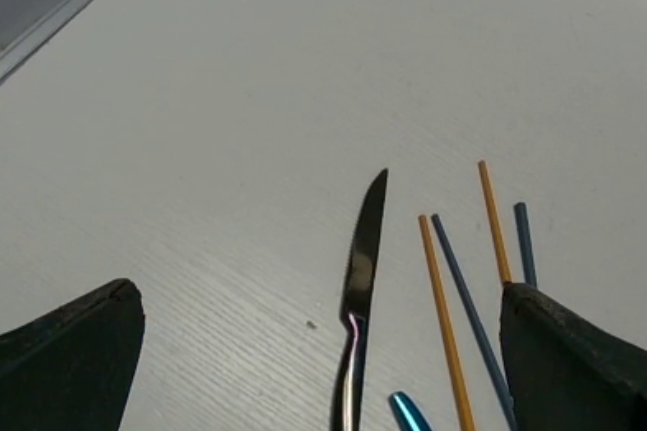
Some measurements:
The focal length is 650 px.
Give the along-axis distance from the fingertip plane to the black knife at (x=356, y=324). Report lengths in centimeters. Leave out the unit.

13.6

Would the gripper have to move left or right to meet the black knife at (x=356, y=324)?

right

